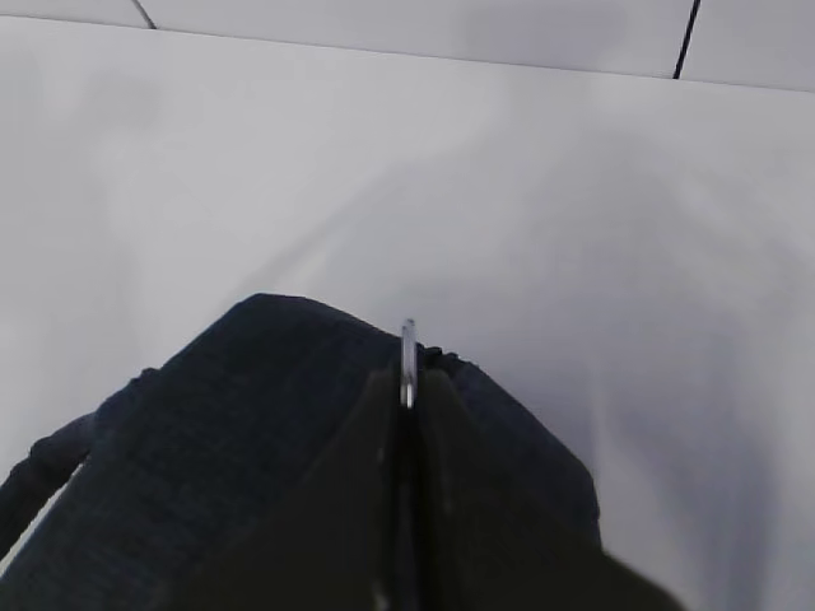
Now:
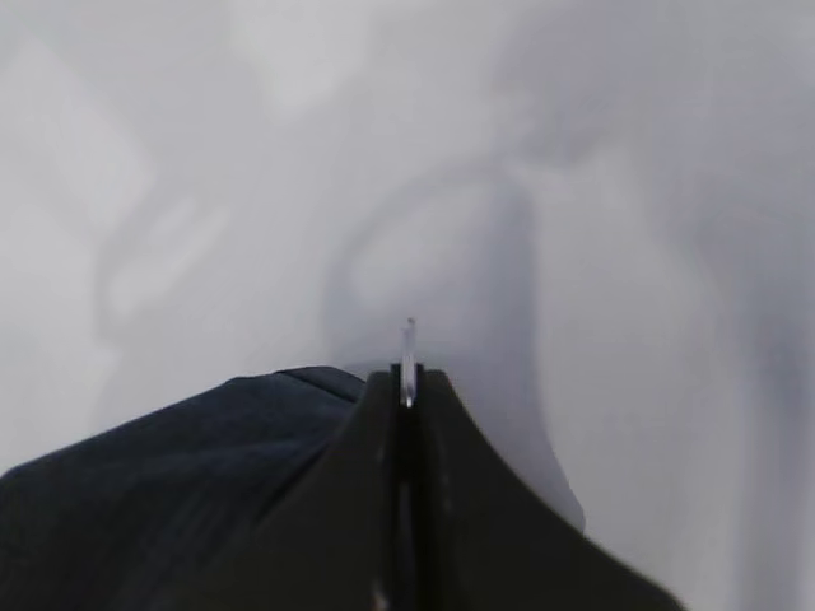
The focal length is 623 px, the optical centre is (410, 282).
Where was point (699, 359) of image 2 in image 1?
[657, 410]
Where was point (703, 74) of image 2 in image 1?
[673, 217]
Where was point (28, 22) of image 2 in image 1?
[146, 81]
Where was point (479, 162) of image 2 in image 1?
[507, 248]
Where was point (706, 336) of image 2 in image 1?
[662, 394]
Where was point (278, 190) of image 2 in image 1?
[343, 242]
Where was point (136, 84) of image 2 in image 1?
[236, 145]
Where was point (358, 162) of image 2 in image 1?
[412, 232]
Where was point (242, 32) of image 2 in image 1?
[333, 125]
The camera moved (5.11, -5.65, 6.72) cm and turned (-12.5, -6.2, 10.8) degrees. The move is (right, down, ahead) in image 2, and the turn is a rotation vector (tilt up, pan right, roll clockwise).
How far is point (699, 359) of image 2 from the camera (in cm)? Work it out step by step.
Match in image 1: (657, 410)
Lens distortion: small
Without the rotation = (657, 410) rotated by (12.5, 6.2, -10.8) degrees = (743, 219)
Shift in y = 219 - 359 = -140 px
Pixels from centre = 219 - 282 = -63 px
Depth = (focal length * move down - pixels from centre * move ahead) / shift = (623 * (-5.65) - (-63) * 6.72) / (-140) = (-3519.95 - (-423.36)) / (-140) = -3096.59 / (-140) = 22.1 cm
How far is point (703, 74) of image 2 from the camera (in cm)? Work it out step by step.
Match in image 1: (673, 217)
Lens distortion: small
Without the rotation = (673, 217) rotated by (12.5, 6.2, -10.8) degrees = (742, 5)
Shift in y = 5 - 74 = -69 px
Pixels from centre = 5 - 282 = -277 px
Depth = (focal length * move down - pixels from centre * move ahead) / shift = (623 * (-5.65) - (-277) * 6.72) / (-69) = (-3519.95 - (-1861.44)) / (-69) = -1658.51 / (-69) = 24.0 cm
